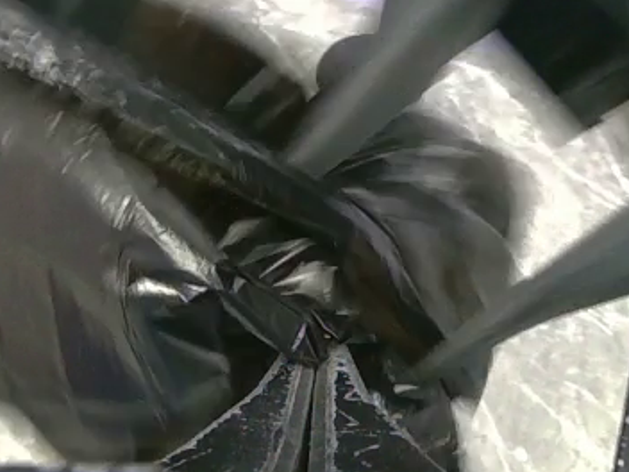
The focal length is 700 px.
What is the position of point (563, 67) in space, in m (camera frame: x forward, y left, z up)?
(0.180, -0.065, 0.044)

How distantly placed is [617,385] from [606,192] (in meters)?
0.21

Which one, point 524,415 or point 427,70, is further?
point 524,415

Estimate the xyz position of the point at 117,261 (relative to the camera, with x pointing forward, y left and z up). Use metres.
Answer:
(0.156, 0.043, -0.006)

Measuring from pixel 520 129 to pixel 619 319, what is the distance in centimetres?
22.5

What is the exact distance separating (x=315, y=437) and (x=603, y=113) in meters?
0.13

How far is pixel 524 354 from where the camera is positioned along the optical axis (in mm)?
573

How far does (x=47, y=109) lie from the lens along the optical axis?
6.26 inches

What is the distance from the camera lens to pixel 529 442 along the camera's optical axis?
1.742 ft

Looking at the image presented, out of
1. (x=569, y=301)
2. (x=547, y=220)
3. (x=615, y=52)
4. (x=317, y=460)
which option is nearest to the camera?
(x=317, y=460)

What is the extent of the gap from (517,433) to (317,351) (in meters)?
0.45

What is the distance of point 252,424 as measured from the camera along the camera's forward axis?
0.310ft

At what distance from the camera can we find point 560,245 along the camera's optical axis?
641 millimetres

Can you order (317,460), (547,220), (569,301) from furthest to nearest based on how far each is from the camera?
(547,220)
(569,301)
(317,460)

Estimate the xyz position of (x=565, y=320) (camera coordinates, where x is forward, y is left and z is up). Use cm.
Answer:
(59.5, -21.9, -7.4)

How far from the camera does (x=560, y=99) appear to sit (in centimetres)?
18.7

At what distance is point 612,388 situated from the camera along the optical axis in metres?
0.56

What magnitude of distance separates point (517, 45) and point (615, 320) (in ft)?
1.58

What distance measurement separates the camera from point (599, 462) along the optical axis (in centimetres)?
52.7

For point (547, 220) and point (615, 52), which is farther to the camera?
point (547, 220)

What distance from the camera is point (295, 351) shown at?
0.13 metres

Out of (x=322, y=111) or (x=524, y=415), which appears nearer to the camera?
(x=322, y=111)

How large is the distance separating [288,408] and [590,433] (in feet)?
1.68
